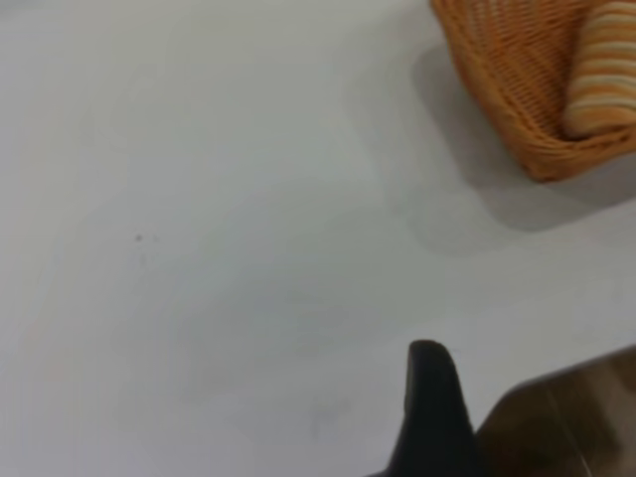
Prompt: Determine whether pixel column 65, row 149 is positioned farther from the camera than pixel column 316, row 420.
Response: Yes

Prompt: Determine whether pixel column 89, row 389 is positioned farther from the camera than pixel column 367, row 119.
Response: No

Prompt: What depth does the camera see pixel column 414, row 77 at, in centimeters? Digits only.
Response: 54.3

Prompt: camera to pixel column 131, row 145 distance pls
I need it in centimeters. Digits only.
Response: 53.4

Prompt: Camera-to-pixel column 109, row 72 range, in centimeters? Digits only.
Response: 57.4

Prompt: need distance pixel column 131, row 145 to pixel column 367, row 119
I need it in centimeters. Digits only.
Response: 20.6

